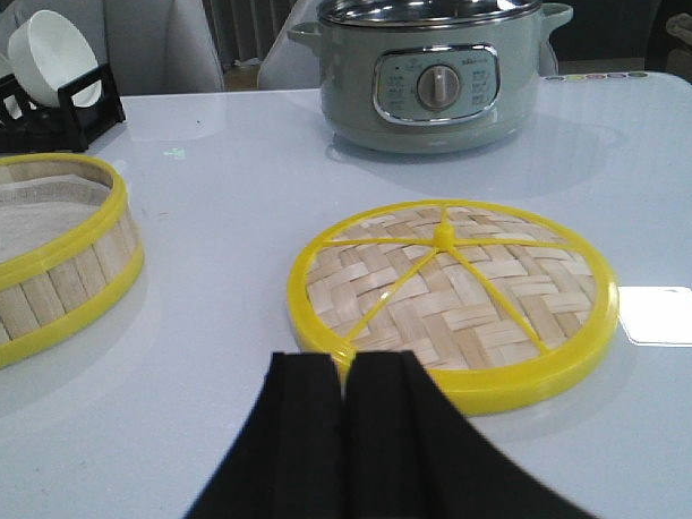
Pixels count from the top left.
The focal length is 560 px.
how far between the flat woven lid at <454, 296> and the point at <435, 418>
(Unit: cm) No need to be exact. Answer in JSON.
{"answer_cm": 26}
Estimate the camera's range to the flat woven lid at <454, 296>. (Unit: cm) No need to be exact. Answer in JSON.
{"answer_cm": 34}
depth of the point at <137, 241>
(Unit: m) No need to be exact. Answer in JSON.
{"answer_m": 0.45}
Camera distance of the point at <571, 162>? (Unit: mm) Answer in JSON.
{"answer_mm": 568}
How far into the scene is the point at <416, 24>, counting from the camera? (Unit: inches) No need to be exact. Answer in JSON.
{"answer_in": 20}
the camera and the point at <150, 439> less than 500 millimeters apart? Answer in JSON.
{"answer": true}
